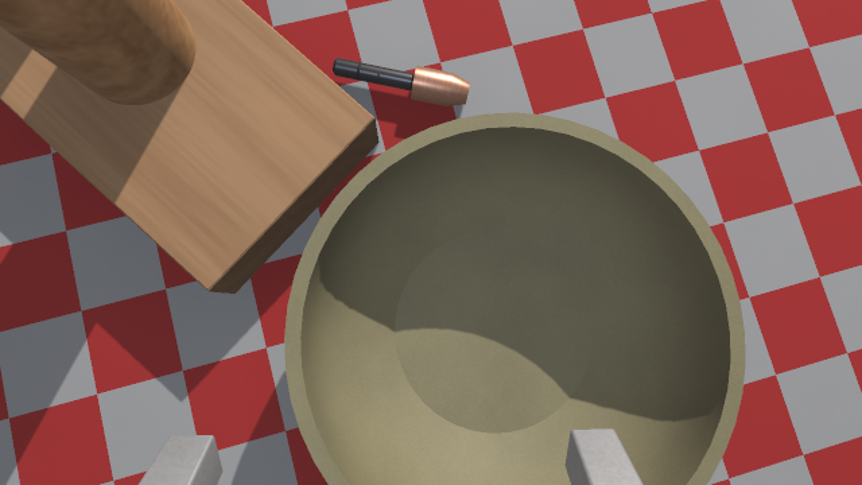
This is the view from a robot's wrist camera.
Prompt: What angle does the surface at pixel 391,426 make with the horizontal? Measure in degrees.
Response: roughly 42°

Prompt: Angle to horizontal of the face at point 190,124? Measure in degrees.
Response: roughly 0°

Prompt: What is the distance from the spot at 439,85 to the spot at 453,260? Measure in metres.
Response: roughly 0.063 m

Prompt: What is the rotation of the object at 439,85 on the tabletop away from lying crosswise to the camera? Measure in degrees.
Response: roughly 11°

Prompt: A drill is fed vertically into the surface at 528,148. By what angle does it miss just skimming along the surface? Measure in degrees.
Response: roughly 14°

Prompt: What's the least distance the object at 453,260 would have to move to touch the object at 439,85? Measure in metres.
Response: roughly 0.028 m

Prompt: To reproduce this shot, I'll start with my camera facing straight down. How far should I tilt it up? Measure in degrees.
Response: roughly 8°

